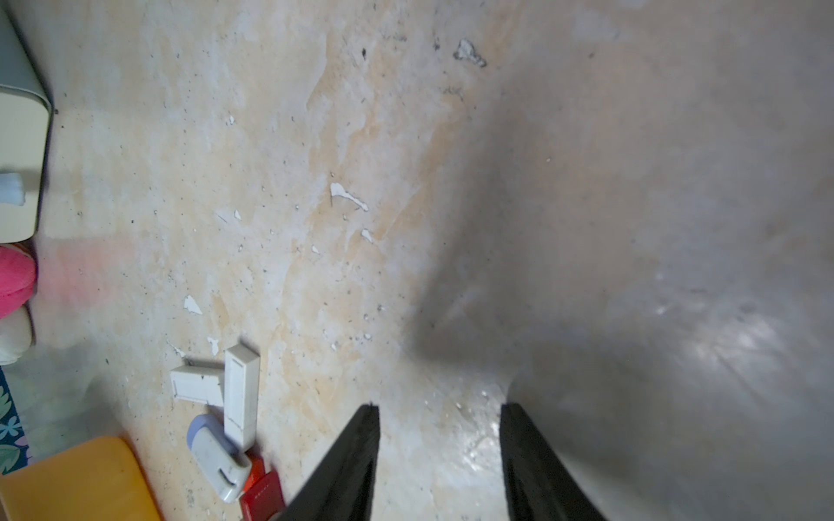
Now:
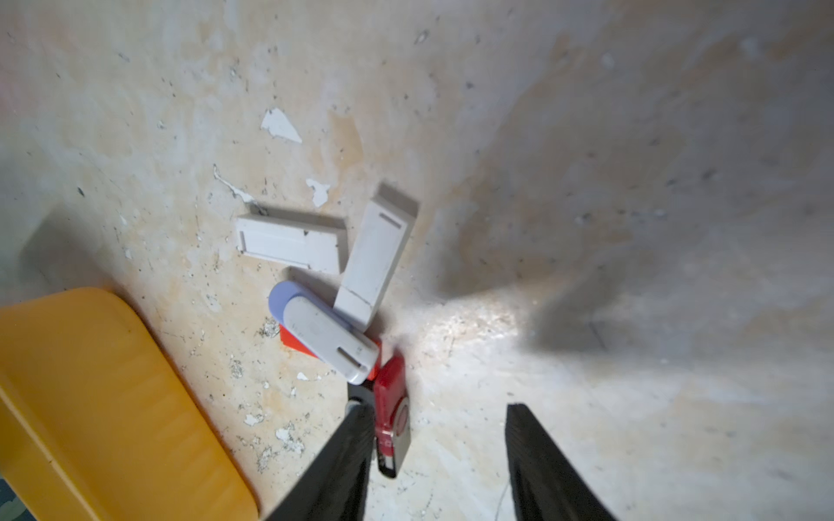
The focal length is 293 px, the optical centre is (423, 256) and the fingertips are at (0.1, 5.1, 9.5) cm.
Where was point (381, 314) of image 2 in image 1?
[258, 434]
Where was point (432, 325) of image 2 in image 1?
[286, 440]
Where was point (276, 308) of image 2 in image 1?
[189, 439]
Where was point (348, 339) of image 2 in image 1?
[225, 460]
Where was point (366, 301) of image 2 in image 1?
[238, 425]
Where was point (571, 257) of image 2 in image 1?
[338, 374]
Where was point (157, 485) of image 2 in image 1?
out of view
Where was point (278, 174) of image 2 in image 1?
[194, 336]
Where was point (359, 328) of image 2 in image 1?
[239, 449]
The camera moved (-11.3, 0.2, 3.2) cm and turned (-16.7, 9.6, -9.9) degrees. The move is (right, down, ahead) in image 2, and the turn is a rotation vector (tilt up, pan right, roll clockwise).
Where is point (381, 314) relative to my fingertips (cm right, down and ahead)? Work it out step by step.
In image 1: (258, 434)
Lens distortion: small
Without the rotation = (258, 434) rotated by (16.7, -9.6, 9.9) degrees = (188, 312)
Shift in x = 188 - 381 = -193 px
Pixels from centre = 188 - 423 = -235 px
Depth = (focal length * move right - pixels from centre * move ahead) / shift = (293 * (-11.3) - (-235) * 3.2) / (-193) = (-3310.9 - (-752)) / (-193) = -2558.9 / (-193) = 13.3 cm
Right of the camera = (x - centre x) * depth / focal length = (381 - 423) * 13.3 / 293 = -1.9 cm
Down from the camera = (y - centre y) * depth / focal length = (314 - 256) * 13.3 / 293 = 2.6 cm
From the fingertips = (right, down, depth) - fingertips = (-1.9, 2.6, 13.3) - (0.1, 5.1, 9.5) = (-2.0, -2.5, 3.8) cm
Between the fingers? no
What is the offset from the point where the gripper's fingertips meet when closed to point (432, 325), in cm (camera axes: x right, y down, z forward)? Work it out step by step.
In image 1: (286, 440)
Lens distortion: small
Without the rotation = (286, 440) rotated by (16.7, -9.6, 9.9) degrees = (219, 321)
Shift in x = 219 - 432 = -213 px
Pixels from centre = 219 - 423 = -204 px
Depth = (focal length * move right - pixels from centre * move ahead) / shift = (293 * (-11.3) - (-204) * 3.2) / (-213) = (-3310.9 - (-652.8)) / (-213) = -2658.1 / (-213) = 12.5 cm
Right of the camera = (x - centre x) * depth / focal length = (432 - 423) * 12.5 / 293 = 0.4 cm
Down from the camera = (y - centre y) * depth / focal length = (325 - 256) * 12.5 / 293 = 2.9 cm
From the fingertips = (right, down, depth) - fingertips = (0.4, 2.9, 12.5) - (0.1, 5.1, 9.5) = (0.3, -2.2, 3.0) cm
Between the fingers? no
